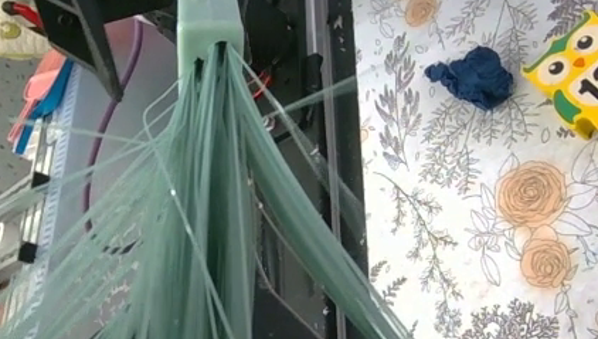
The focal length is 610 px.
Please report how much more distance separates the camera from the spot at pixel <149, 99> than from the spot at pixel <356, 85>. [millimeters] A rough figure will do. Number only.
Answer:
222
Can you measure the spot at pixel <587, 143> to the spot at pixel <415, 212> (millimeters)? A rough figure will do. Number only.
Answer:
109
Which is farther away in this picture, the spot at pixel <434, 71> or the spot at pixel <587, 143>?
Answer:
spot at pixel <434, 71>
I'd like the distance from the camera to the spot at pixel <476, 70>. [millimeters] A rough figure will do. Number only.
Answer:
400
From this vantage point, how far off is the spot at pixel <415, 212> (millimeters)? A rough figure will do. Number only.
Answer:
420
Depth estimate for the spot at pixel <438, 36>, please. [millimeters] A rough figure will do. Number only.
Answer:
457
